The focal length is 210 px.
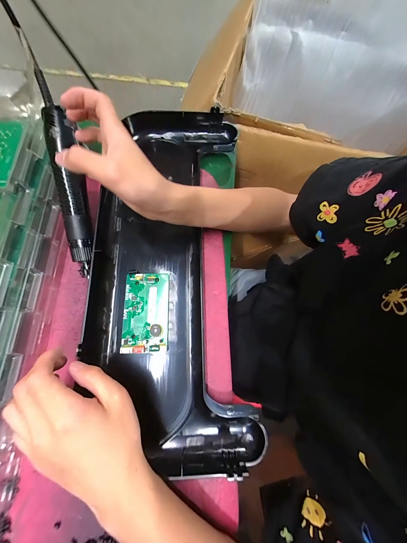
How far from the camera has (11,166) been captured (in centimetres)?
26.9

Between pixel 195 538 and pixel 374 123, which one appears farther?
pixel 374 123

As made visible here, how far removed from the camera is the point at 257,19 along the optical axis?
0.502 meters

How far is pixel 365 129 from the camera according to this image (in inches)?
23.54

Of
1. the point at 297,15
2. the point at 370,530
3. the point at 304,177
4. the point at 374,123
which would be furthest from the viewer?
the point at 374,123

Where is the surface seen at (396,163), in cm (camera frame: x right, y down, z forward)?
(22.1, -12.3, 23.9)

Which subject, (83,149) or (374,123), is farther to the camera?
(374,123)

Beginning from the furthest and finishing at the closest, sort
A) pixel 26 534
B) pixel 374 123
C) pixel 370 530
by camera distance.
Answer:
pixel 374 123, pixel 26 534, pixel 370 530

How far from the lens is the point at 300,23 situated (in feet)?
1.640

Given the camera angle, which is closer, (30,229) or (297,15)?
(30,229)

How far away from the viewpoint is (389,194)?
0.756 feet

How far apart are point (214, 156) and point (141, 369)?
366mm

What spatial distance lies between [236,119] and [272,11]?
0.373m

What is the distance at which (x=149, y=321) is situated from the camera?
28.3 centimetres

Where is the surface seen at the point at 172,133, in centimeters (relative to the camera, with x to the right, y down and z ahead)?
(-5.4, -24.0, 36.4)

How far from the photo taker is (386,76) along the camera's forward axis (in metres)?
0.525

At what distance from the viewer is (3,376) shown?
0.230 m

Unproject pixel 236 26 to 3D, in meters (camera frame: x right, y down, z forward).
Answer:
(0.092, -0.695, 0.594)

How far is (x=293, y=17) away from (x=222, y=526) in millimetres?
936

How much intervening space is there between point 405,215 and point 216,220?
0.199 m

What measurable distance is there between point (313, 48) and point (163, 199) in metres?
0.646

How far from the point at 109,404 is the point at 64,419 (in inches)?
1.43

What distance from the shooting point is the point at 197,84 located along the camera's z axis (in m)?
0.824
